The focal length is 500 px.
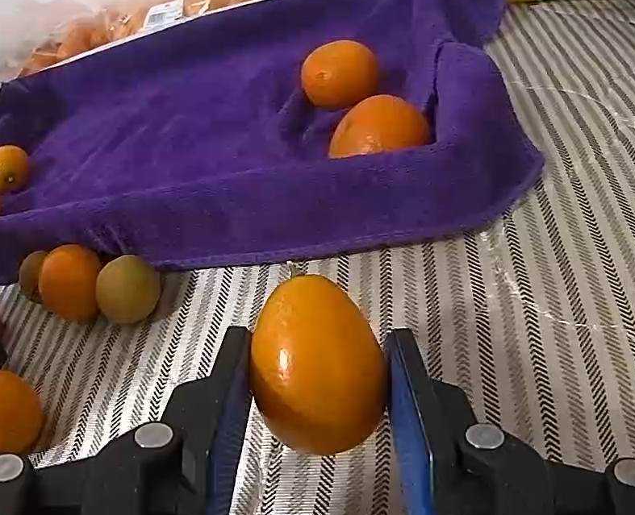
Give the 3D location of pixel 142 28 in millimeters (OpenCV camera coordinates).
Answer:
(-169, -217, 419)

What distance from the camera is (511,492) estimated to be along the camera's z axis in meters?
0.065

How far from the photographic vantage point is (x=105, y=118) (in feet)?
1.091

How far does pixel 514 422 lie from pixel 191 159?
0.203 metres

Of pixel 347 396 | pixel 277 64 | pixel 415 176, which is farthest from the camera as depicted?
pixel 277 64

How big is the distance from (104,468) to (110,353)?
0.127 meters

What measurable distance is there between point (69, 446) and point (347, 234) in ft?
0.430

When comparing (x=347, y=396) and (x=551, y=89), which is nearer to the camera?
(x=347, y=396)

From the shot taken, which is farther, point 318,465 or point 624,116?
point 624,116

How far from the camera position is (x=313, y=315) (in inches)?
4.22

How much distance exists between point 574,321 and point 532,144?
8.3 cm

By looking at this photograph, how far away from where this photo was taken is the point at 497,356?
0.465 feet

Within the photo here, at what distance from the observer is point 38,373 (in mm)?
188

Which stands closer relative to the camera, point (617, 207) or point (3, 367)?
point (617, 207)

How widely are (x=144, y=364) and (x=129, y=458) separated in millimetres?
111

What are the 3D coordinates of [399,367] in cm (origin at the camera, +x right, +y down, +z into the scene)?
(1.8, 2.4, 10.4)

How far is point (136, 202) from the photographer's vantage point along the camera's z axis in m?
0.187

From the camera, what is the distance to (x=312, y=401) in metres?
0.100

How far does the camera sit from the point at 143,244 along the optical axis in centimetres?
19.9

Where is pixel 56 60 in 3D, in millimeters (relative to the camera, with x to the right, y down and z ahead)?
(-268, -197, 428)

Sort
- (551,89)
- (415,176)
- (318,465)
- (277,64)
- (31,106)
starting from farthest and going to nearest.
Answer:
(31,106)
(277,64)
(551,89)
(415,176)
(318,465)

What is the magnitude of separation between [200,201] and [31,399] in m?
0.101

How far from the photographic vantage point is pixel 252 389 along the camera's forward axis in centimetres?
10.8
